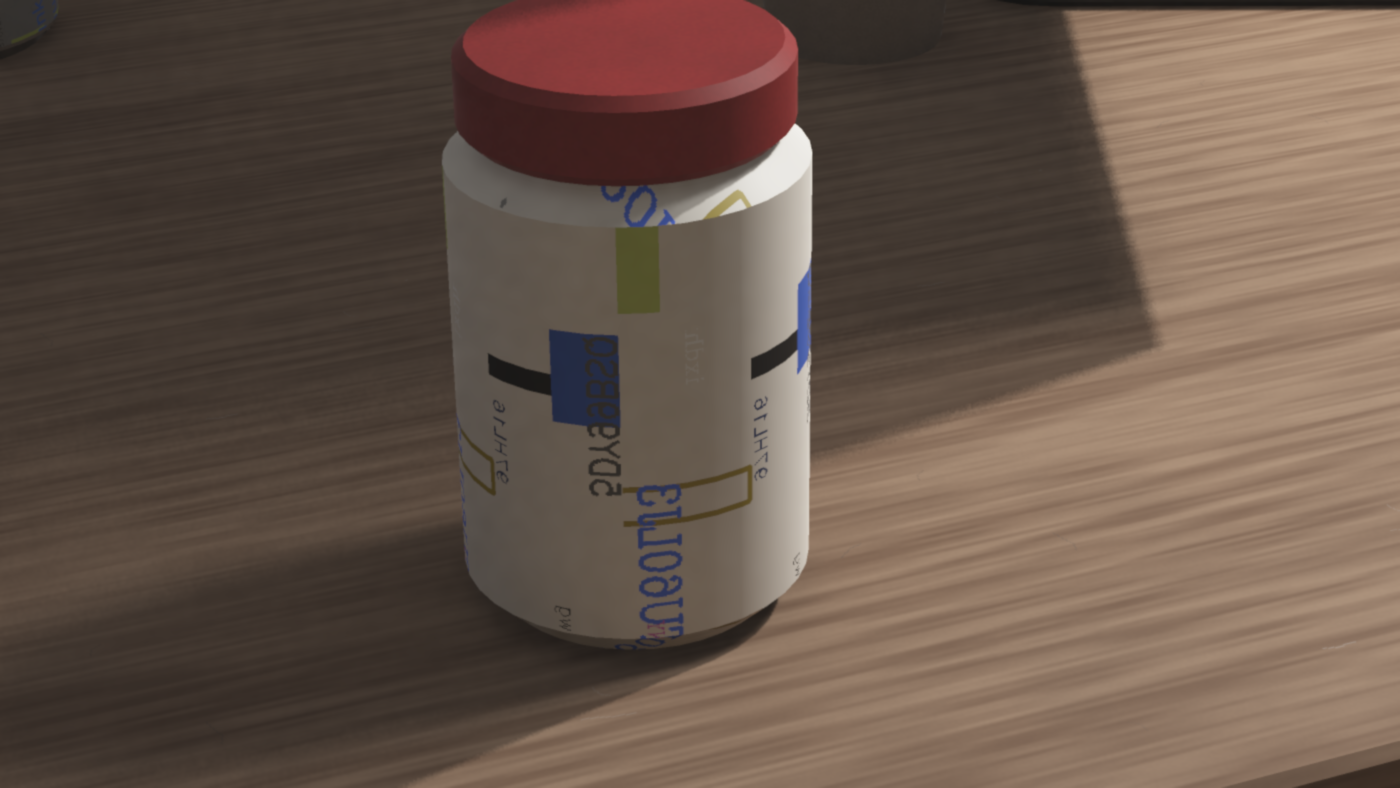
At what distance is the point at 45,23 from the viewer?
0.728 meters

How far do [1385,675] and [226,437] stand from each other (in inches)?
8.85

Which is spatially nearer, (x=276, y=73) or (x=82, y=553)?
(x=82, y=553)

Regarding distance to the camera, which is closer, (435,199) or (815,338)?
(815,338)

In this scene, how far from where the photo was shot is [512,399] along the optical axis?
0.442 m

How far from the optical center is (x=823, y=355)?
562mm

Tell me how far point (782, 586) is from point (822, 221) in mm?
172

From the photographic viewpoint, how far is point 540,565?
1.489ft

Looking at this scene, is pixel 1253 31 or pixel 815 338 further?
pixel 1253 31

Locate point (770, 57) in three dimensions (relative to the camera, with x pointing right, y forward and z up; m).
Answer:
(0.011, 0.429, 0.053)

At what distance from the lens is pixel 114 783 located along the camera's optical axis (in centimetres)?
43.1

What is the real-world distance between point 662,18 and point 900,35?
271mm

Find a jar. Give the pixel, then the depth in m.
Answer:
[630,314], 0.428 m

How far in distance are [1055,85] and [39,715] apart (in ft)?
1.132

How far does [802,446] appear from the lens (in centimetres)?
46.3

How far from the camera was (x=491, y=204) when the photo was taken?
0.428 metres

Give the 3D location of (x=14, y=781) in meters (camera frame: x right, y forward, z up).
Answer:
(-0.109, 0.432, -0.061)

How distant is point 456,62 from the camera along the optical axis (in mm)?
433
